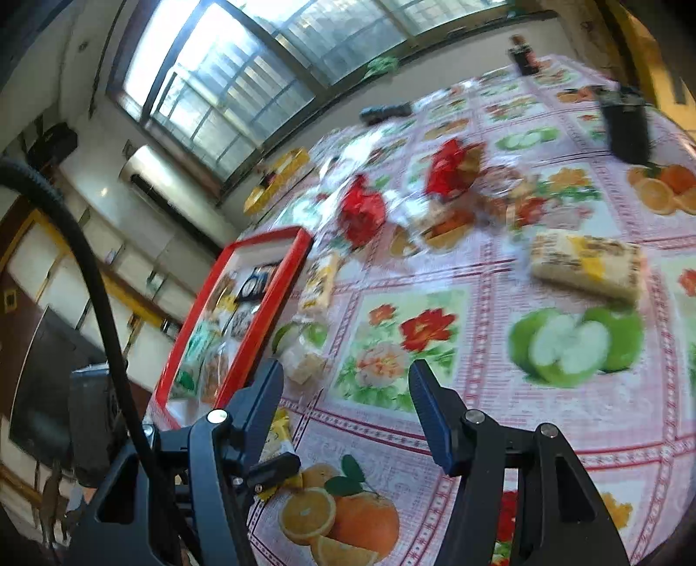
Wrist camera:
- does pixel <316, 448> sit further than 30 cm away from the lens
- No
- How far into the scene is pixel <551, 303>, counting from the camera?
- 12.1 cm
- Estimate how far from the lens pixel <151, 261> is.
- 169.6 cm
